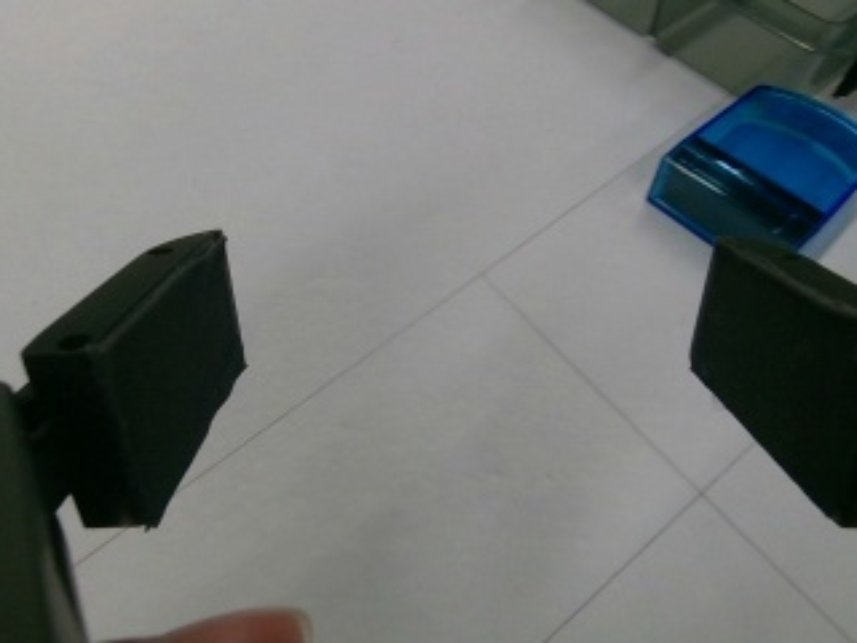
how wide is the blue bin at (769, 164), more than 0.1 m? No
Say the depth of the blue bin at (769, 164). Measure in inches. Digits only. 7.6
